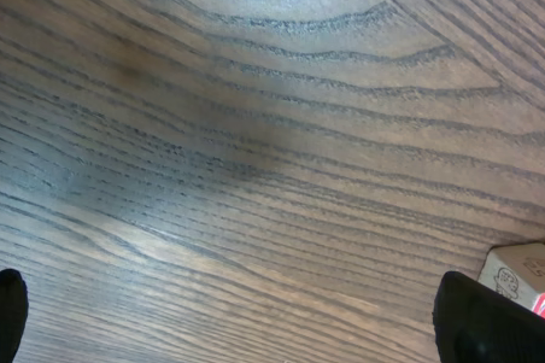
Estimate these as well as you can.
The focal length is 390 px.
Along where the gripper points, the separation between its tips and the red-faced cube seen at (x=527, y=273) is 6.9cm.
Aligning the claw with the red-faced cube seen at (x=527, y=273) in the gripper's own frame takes 14.4cm right and 5.9cm down.
